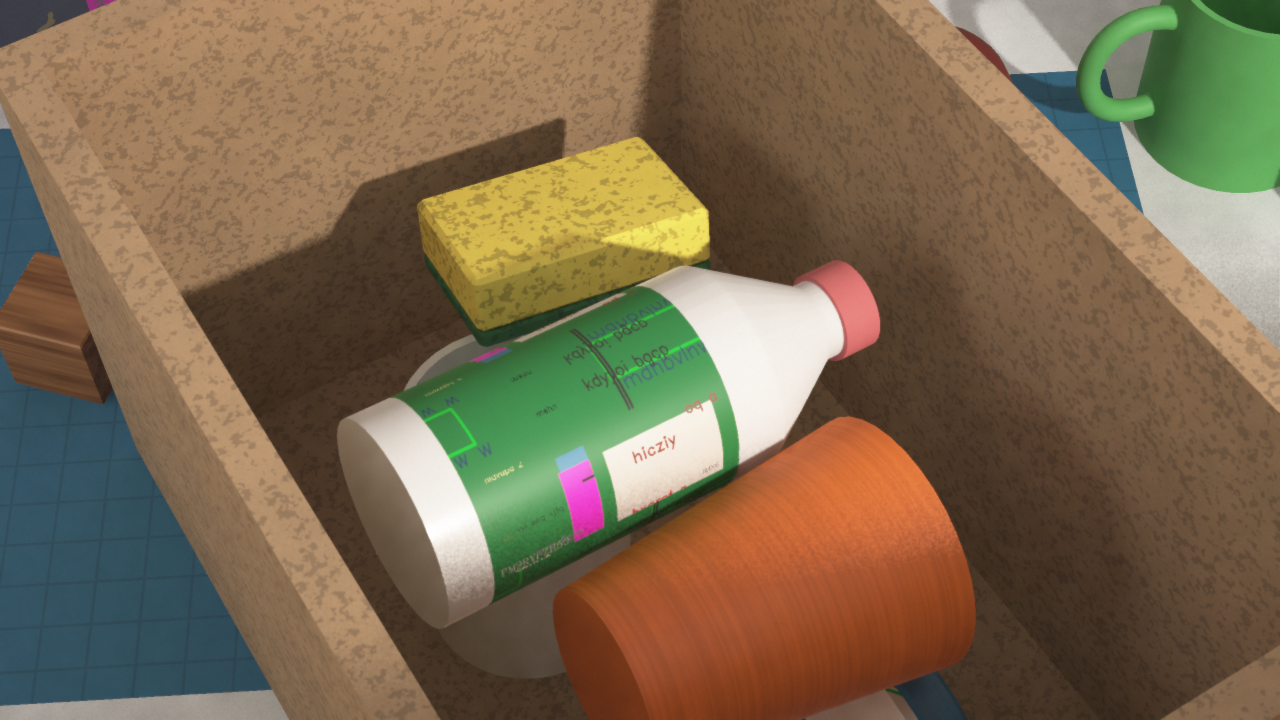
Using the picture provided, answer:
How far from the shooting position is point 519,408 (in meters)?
0.58

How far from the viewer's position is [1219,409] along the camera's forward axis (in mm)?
568

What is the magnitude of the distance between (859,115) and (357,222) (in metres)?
0.20

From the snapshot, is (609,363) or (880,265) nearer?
(609,363)

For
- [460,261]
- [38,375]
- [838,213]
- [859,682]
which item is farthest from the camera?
[38,375]

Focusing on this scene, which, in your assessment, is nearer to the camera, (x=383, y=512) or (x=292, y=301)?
(x=383, y=512)

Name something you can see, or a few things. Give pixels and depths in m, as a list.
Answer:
- mug (1199, 89): 0.839 m
- block (51, 334): 0.793 m

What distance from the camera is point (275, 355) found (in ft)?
2.59

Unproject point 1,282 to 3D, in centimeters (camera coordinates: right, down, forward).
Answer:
(-26.9, -3.3, 85.9)

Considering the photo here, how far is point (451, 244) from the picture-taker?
689mm

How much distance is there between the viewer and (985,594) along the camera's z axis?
2.490 ft

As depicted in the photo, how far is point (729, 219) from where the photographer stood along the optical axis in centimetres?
82.6

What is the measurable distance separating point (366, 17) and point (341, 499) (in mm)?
199

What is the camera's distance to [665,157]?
837 mm

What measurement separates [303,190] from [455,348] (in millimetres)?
91

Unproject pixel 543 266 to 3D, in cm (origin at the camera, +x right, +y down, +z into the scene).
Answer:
(-3.2, -3.1, 67.9)

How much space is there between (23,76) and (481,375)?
0.564 feet

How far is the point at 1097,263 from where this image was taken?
1.937 ft
